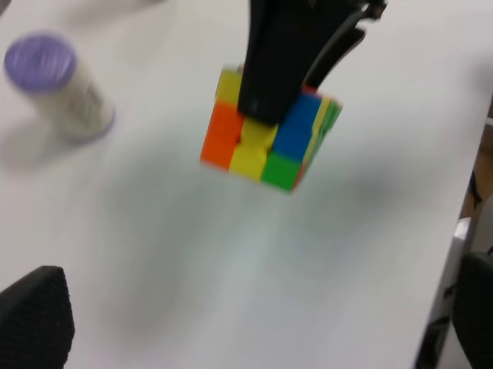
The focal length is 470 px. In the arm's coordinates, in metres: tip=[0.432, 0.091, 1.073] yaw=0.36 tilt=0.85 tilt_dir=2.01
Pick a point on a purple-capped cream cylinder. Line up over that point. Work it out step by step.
Purple-capped cream cylinder: at (58, 85)
Going straight down, the gripper lands: below the picture
Offset right in the picture ≈ -0.181 m
Offset up in the picture ≈ 0.228 m
Picture right, in the arm's axes = (cos(yaw), sin(yaw)) = (cos(0.36), sin(0.36)) = (0.936, 0.352)
Picture up, in the arm's axes = (-sin(yaw), cos(yaw)) = (-0.352, 0.936)
Move = offset right × picture right + offset up × picture up = -0.181 × (0.936, 0.352) + 0.228 × (-0.352, 0.936) = (-0.250, 0.150) m
Goal = tip + move = (0.432, 0.091) + (-0.250, 0.150) = (0.182, 0.241) m
Distance to move = √((-0.250)² + 0.150²) = 0.292 m
Lined up already (within 0.02 m)? 0.292 ≥ 0.02, so no
